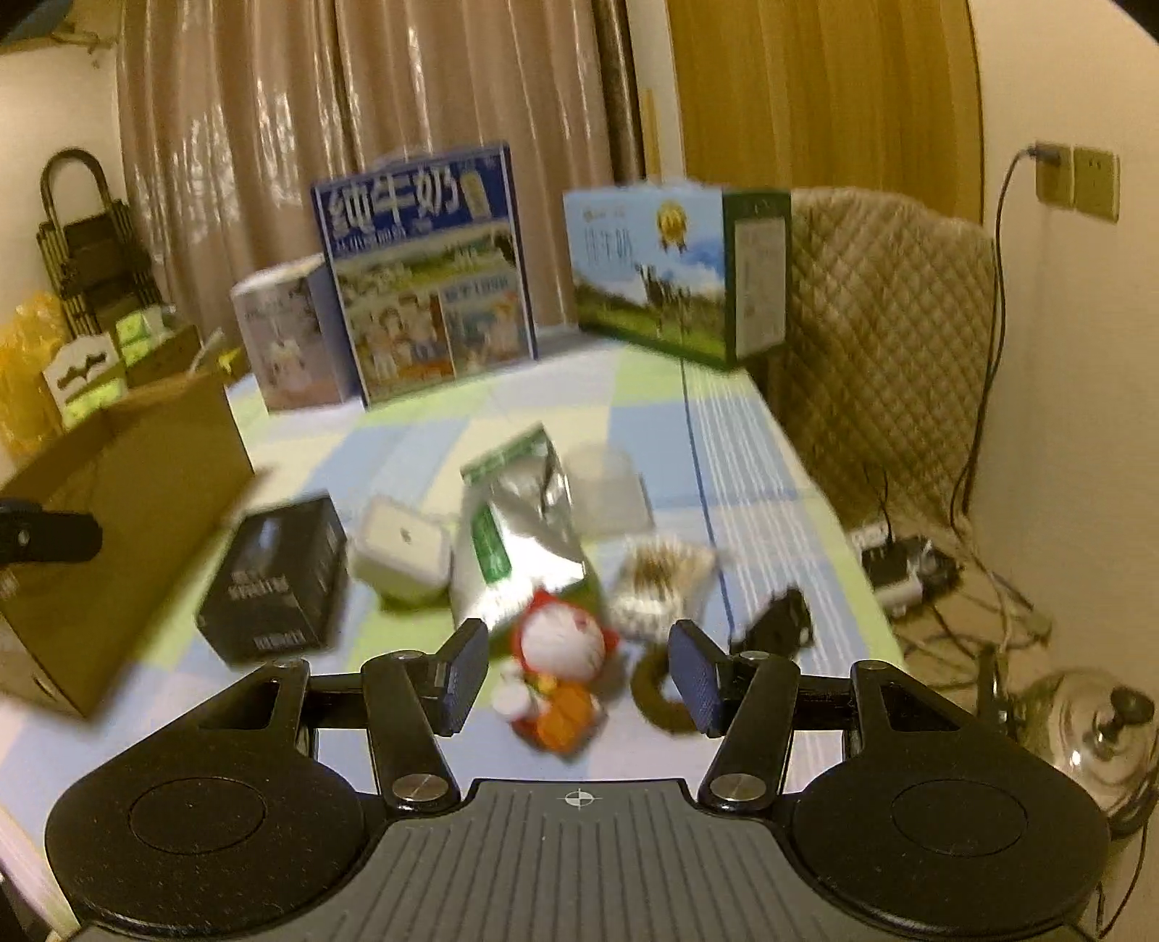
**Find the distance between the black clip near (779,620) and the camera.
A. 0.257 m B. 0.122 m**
A

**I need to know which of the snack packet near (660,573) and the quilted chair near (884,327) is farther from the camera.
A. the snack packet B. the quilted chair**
B

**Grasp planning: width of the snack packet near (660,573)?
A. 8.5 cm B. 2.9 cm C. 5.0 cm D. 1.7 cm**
C

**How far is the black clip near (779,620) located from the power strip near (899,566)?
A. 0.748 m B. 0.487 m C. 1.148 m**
B

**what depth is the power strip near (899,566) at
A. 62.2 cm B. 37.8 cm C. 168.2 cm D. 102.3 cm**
A

